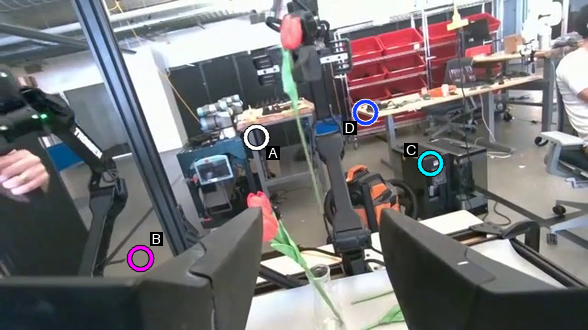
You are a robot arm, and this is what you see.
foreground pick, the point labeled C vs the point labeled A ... the point labeled C
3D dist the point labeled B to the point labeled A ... 149 cm
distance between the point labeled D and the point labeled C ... 109 cm
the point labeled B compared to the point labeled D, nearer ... the point labeled B
